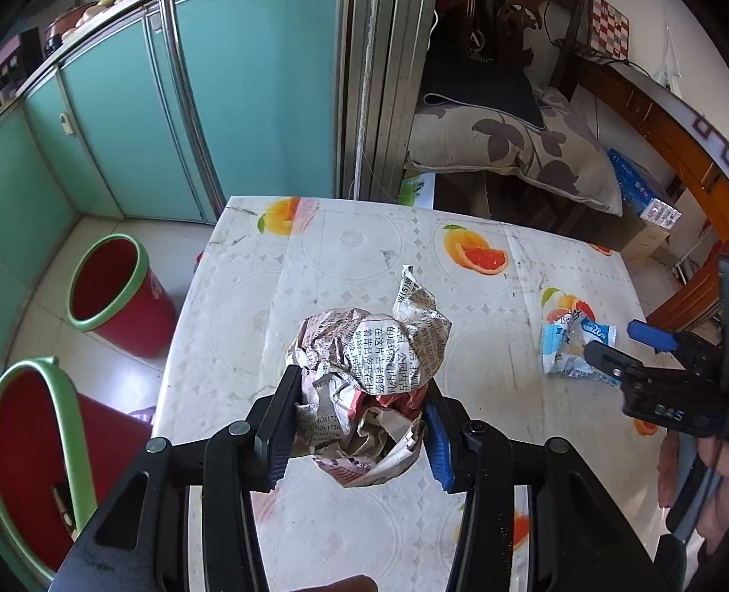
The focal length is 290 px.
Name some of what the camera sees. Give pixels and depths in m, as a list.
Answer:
- crumpled newspaper ball (369, 386): 0.078 m

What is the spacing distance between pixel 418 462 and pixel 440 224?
0.224m

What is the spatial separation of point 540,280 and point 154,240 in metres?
1.070

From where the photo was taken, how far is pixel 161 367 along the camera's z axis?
1.982 ft

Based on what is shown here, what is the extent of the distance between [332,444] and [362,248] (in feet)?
0.658

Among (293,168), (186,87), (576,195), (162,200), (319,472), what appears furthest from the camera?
(162,200)

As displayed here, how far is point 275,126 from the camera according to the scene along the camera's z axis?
50.9 centimetres

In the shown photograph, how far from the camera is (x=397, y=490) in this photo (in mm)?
164

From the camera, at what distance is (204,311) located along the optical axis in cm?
21.6

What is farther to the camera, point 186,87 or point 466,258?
point 186,87

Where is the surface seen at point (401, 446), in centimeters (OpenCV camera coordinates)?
(1.1, 4.5, 7.9)

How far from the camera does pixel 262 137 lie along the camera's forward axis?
0.533m

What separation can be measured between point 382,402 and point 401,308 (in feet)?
0.111

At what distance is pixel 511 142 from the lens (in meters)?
0.420

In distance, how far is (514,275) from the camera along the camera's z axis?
0.266m

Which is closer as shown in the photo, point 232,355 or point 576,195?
point 232,355

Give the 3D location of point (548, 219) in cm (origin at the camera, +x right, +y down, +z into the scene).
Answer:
(59.7, -24.5, 77.7)

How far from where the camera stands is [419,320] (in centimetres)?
9.4
